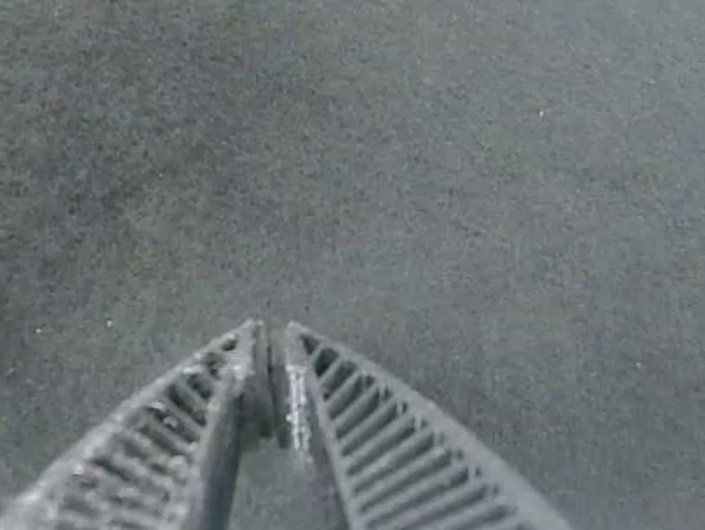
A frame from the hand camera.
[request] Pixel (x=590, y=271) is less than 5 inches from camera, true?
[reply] no
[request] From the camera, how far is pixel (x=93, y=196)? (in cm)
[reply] 18.1 centimeters
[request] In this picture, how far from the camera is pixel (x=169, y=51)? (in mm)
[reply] 202 millimeters
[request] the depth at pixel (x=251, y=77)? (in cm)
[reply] 20.5 centimeters
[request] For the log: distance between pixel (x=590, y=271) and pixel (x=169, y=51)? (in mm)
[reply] 123 millimeters
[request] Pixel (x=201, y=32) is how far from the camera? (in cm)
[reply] 20.7 centimeters
